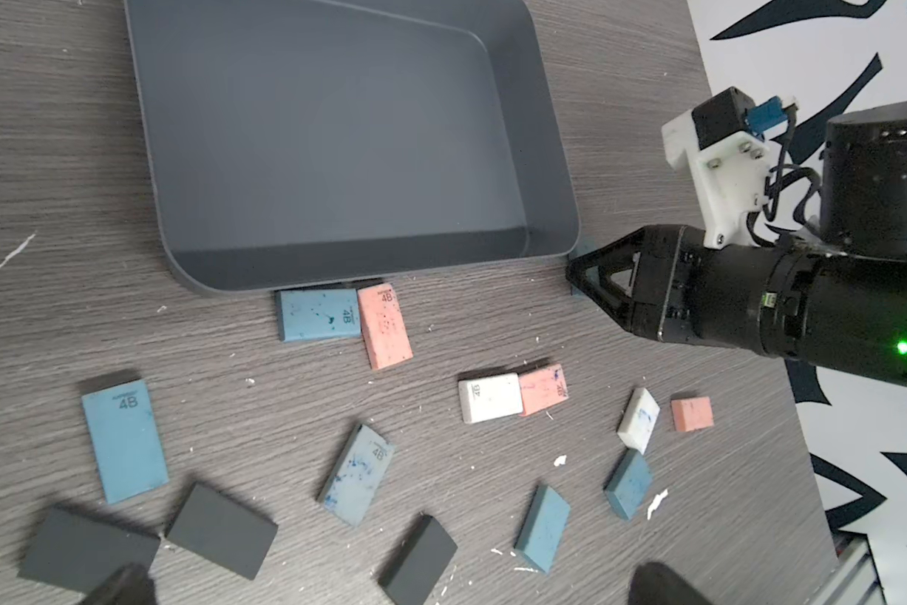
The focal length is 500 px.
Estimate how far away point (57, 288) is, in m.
0.22
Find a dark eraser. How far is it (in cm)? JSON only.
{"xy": [219, 529], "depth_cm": 22.3}
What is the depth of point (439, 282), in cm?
32.6
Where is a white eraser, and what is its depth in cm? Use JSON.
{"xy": [490, 397], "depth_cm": 31.9}
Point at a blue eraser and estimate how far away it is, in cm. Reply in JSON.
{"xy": [130, 458], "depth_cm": 21.0}
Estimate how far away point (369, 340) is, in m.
0.28
